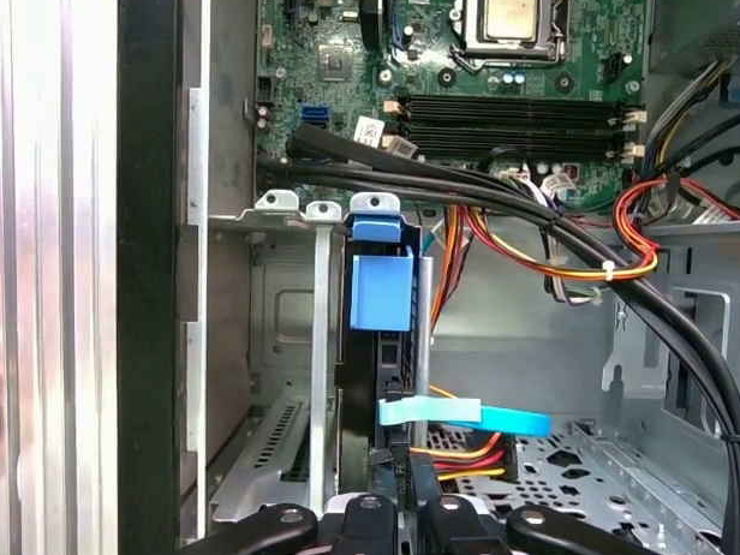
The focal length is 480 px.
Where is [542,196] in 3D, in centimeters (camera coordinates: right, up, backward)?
(9.5, 4.5, -26.0)

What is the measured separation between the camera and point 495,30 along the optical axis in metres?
0.29

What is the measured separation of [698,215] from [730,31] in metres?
0.10

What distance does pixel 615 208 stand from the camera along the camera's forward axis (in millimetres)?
274

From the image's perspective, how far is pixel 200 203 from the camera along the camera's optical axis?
155mm

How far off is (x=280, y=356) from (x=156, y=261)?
182 mm

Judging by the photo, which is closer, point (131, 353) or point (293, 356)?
point (131, 353)

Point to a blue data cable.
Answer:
(463, 413)

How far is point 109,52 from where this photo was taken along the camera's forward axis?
317 millimetres

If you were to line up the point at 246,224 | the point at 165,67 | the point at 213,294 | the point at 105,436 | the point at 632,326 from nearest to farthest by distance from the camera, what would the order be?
the point at 165,67
the point at 246,224
the point at 213,294
the point at 632,326
the point at 105,436

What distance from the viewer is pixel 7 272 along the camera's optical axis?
324mm

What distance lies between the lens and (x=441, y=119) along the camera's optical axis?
0.966ft

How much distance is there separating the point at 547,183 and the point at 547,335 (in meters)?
0.10

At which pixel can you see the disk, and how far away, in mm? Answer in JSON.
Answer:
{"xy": [381, 292], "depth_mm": 166}

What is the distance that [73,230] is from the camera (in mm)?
322

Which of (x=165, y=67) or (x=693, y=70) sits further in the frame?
(x=693, y=70)

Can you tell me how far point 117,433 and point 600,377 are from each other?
0.30 m

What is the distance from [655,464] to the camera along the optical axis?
27.2cm

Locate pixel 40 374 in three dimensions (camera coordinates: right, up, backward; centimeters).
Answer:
(-23.0, -6.7, -32.9)
